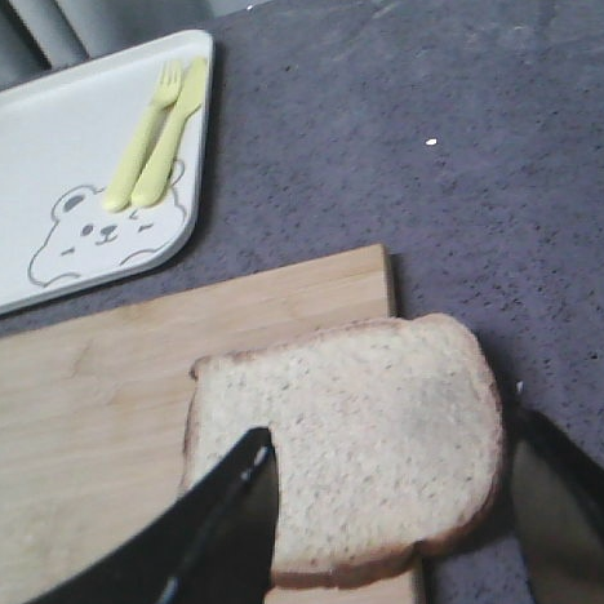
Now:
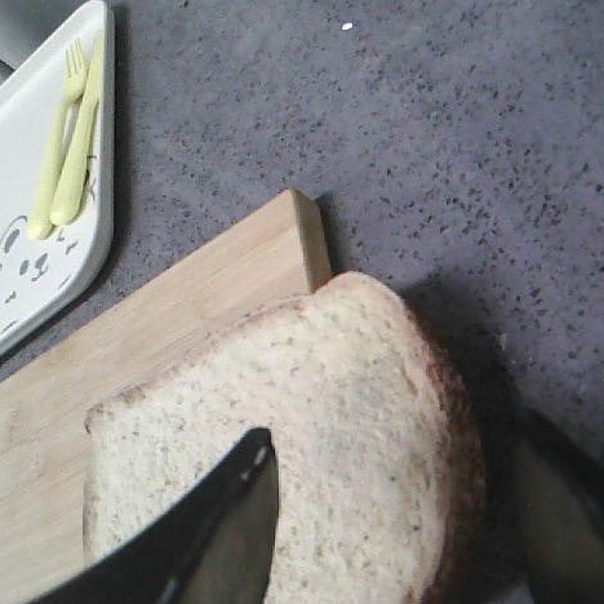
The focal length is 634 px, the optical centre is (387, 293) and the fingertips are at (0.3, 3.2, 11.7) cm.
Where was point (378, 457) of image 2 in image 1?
[448, 432]
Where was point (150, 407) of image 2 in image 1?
[258, 367]
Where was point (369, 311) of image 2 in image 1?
[451, 341]
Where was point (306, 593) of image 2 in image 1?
[385, 507]
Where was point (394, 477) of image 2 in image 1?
[458, 446]
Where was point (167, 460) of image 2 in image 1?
[271, 407]
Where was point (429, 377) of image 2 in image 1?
[490, 391]
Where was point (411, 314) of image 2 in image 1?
[482, 350]
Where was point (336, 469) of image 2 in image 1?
[415, 434]
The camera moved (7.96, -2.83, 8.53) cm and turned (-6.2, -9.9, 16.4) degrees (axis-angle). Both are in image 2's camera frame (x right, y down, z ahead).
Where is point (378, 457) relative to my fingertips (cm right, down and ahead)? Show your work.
Same point in image 1: (448, 432)
Lens distortion: small
Corrected for the turn = (448, 432) rotated by (6.2, 9.9, -16.4) degrees = (587, 327)
Disparity in x = 587 - 378 = 209 px
Pixels from centre = 587 - 387 = 200 px
Depth = (focal length * move right - pixels from centre * move ahead) / disparity = (634 * 7.96 - 200 * 8.53) / 209 = (5046.64 - 1706) / 209 = 3340.64 / 209 = 16.0 cm
Right of the camera = (x - centre x) * depth / focal length = (378 - 387) * 16.0 / 634 = -0.2 cm
Down from the camera = (y - centre y) * depth / focal length = (457 - 293) * 16.0 / 634 = 4.1 cm
From the fingertips = (right, down, depth) - fingertips = (-0.2, 4.1, 16.0) - (0.3, 3.2, 11.7) = (-0.5, 0.9, 4.3) cm
Between the fingers? no
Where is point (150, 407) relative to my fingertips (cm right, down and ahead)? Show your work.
Same point in image 1: (258, 367)
Lens distortion: small
Corrected for the turn = (258, 367) rotated by (6.2, 9.9, -16.4) degrees = (384, 315)
Disparity in x = 384 - 150 = 234 px
Pixels from centre = 384 - 387 = -3 px
Depth = (focal length * move right - pixels from centre * move ahead) / disparity = (634 * 7.96 - (-3) * 8.53) / 234 = (5046.64 - (-25.59)) / 234 = 5072.23 / 234 = 21.7 cm
Right of the camera = (x - centre x) * depth / focal length = (150 - 387) * 21.7 / 634 = -8.1 cm
Down from the camera = (y - centre y) * depth / focal length = (407 - 293) * 21.7 / 634 = 3.9 cm
From the fingertips = (right, down, depth) - fingertips = (-8.1, 3.9, 21.7) - (0.3, 3.2, 11.7) = (-8.4, 0.7, 10.0) cm
Between the fingers? no
